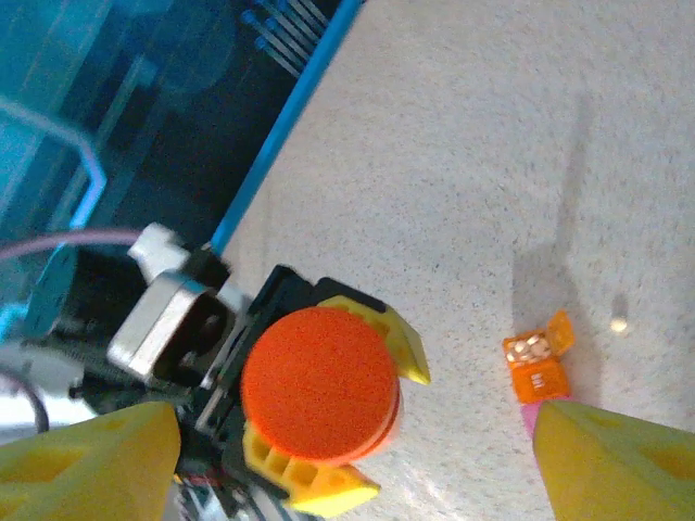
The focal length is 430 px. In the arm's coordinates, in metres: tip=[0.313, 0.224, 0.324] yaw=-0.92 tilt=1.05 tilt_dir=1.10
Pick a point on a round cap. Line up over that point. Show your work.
Round cap: at (320, 380)
Spot straight below the gripper: (609, 449)
Offset right in the image: about -0.035 m
Offset up in the image: about 0.017 m
Image right, in the arm's axes = (cos(yaw), sin(yaw)) = (cos(-0.92), sin(-0.92)) = (0.606, -0.796)
Image up, in the arm's axes = (-sin(yaw), cos(yaw)) = (0.796, 0.606)
Move = offset right * image right + offset up * image up = -0.035 * (0.606, -0.796) + 0.017 * (0.796, 0.606) = (-0.008, 0.038) m
Goal = tip + move = (0.313, 0.224) + (-0.008, 0.038) = (0.305, 0.262) m
Length of the move = sqrt((-0.008)^2 + 0.038^2) = 0.039 m
Lined up before moving (within 0.02 m)? 0.039 >= 0.02, so no
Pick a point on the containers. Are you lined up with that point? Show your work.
Containers: at (538, 366)
Spot straight below the gripper: (609, 449)
Offset right in the image: about -0.036 m
Offset up in the image: about 0.064 m
Image right, in the arm's axes = (cos(yaw), sin(yaw)) = (cos(-0.92), sin(-0.92)) = (0.606, -0.796)
Image up, in the arm's axes = (-sin(yaw), cos(yaw)) = (0.796, 0.606)
Move = offset right * image right + offset up * image up = -0.036 * (0.606, -0.796) + 0.064 * (0.796, 0.606) = (0.029, 0.067) m
Goal = tip + move = (0.313, 0.224) + (0.029, 0.067) = (0.342, 0.291) m
Length of the move = sqrt(0.029^2 + 0.067^2) = 0.073 m
Lined up (within 0.02 m)? 0.073 >= 0.02, so no
